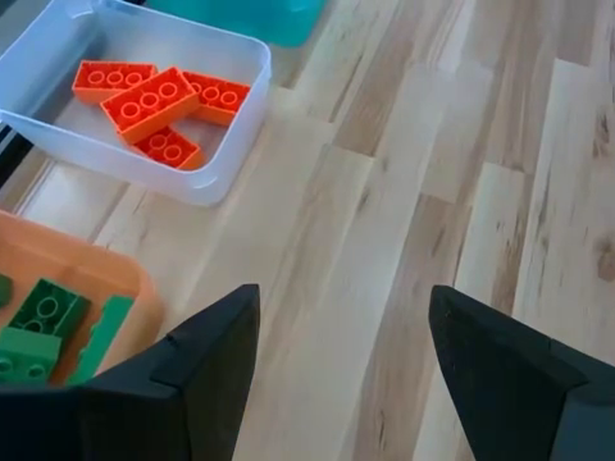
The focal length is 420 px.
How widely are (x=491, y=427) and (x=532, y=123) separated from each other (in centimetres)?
35.2

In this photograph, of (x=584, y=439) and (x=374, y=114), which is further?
(x=374, y=114)

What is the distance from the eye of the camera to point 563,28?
0.409 meters

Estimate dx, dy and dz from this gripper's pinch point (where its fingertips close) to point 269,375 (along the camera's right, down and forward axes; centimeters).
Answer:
(-3.7, 7.6, 16.5)

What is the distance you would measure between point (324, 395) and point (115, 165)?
0.219 m

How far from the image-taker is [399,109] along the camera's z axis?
36.7 cm

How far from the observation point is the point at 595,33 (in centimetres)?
40.6

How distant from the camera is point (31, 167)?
1.114ft

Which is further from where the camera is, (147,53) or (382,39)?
(382,39)

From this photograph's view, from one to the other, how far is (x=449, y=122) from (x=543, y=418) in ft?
1.095

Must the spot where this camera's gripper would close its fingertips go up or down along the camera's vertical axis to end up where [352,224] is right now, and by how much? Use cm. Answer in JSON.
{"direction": "up", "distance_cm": 2.4}

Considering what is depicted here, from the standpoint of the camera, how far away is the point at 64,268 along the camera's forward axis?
303mm

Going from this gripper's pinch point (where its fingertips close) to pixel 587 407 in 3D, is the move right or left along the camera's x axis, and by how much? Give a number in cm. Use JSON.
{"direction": "right", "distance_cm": 2.6}

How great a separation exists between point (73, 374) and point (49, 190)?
0.154 metres

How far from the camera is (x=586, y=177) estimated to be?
0.338m

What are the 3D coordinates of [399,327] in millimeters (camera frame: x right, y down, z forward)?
(64, 68, 288)

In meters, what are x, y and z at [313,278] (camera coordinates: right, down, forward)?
(0.004, 0.035, 0.302)

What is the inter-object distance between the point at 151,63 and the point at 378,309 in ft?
0.957

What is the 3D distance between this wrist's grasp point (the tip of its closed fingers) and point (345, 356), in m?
0.183

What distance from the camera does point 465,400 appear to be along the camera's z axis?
87 mm

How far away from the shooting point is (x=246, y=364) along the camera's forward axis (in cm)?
9.1

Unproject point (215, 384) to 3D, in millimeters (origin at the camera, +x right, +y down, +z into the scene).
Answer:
(-16, 26, 70)

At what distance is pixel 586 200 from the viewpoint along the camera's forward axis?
12.98 inches

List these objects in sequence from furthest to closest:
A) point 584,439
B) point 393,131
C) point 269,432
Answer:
point 393,131
point 269,432
point 584,439

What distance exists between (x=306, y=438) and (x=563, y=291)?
211 millimetres

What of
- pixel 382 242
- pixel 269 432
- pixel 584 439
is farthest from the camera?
pixel 382 242

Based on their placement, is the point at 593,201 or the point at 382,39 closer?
the point at 593,201
